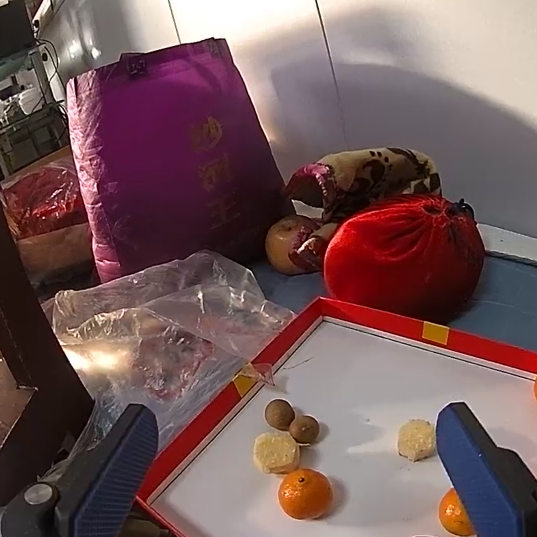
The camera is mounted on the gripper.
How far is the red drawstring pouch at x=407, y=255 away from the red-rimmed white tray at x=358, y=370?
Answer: 11.9 cm
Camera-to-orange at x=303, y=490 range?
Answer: 23.6 cm
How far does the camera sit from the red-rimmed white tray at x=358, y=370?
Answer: 35.7 cm
